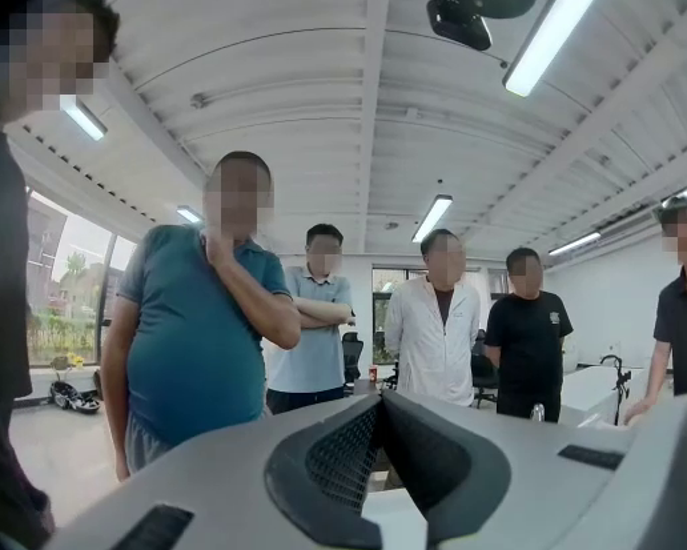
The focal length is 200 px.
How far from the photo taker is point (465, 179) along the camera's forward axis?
1878 mm

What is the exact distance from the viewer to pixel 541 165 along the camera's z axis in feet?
4.419

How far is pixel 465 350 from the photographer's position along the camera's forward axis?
2.572 feet

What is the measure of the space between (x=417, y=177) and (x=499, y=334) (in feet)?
5.939

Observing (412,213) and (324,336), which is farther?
(412,213)

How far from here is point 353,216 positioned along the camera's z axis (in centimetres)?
284.0

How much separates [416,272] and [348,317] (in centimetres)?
328.5

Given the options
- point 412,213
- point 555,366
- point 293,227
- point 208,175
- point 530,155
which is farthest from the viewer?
point 293,227

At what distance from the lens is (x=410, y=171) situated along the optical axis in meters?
1.915

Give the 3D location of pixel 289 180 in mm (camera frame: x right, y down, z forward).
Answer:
(-615, -1054, 2171)

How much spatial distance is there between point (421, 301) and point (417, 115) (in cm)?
145.4

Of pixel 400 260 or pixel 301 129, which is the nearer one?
pixel 301 129

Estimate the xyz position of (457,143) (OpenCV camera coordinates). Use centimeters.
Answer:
(97.0, -122.3, 147.5)

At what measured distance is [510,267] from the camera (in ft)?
2.826

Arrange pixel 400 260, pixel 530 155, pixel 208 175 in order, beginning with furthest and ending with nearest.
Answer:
pixel 400 260 > pixel 208 175 > pixel 530 155

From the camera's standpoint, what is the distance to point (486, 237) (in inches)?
119.03

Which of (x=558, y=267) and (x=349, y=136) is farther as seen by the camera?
(x=558, y=267)

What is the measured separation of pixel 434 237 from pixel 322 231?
1.921 ft

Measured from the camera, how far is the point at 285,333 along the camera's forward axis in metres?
0.473

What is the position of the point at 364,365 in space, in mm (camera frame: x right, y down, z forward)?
(355, 1694, 3502)

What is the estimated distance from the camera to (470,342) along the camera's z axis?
832 mm

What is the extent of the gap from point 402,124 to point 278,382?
1988 millimetres

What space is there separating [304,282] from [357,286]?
282.7cm
